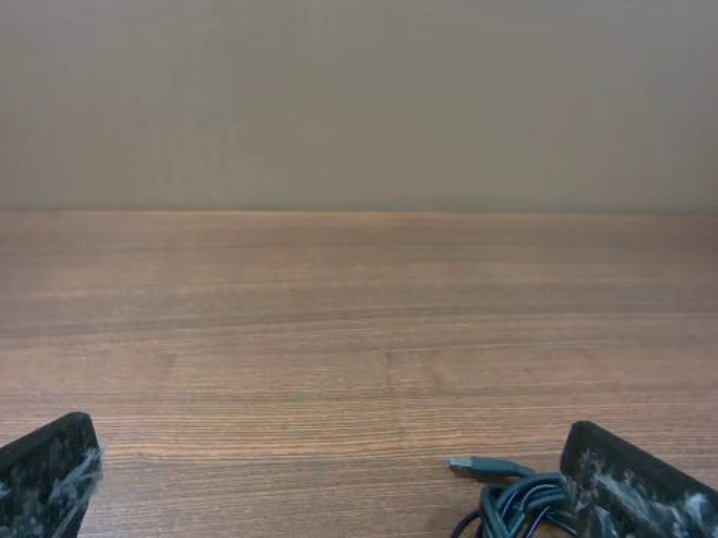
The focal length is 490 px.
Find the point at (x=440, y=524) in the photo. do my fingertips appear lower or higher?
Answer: Higher
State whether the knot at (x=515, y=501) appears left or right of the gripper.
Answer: Right
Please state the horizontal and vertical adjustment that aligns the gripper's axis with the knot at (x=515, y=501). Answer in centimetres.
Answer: Right 9.8 cm / down 15.7 cm
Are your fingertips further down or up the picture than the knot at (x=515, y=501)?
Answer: Up
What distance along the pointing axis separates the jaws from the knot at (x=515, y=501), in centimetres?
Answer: 11.0 cm
